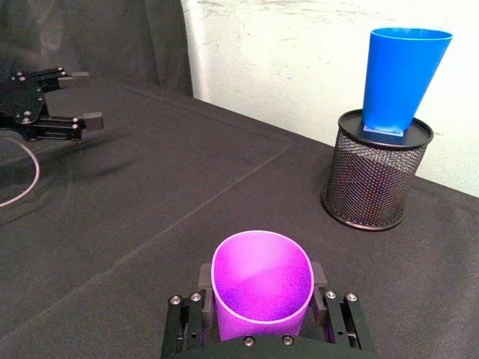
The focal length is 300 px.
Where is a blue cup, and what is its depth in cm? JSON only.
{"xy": [405, 56], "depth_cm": 23.0}
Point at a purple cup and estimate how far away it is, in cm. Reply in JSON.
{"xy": [262, 269], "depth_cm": 17.0}
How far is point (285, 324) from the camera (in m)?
0.130
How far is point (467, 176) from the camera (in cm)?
57.1
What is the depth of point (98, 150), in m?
0.448
